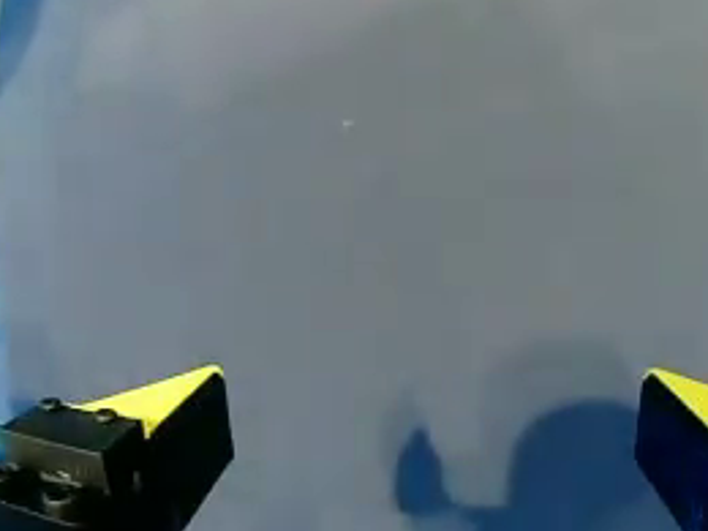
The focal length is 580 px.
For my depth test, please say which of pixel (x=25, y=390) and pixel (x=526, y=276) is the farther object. pixel (x=25, y=390)
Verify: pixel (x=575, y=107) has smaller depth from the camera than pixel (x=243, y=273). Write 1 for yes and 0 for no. 1
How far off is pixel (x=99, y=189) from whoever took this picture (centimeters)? 35.9
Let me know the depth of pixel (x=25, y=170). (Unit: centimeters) 39.4
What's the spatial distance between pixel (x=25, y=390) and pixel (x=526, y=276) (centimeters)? 33.6
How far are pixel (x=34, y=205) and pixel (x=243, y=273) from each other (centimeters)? 19.9
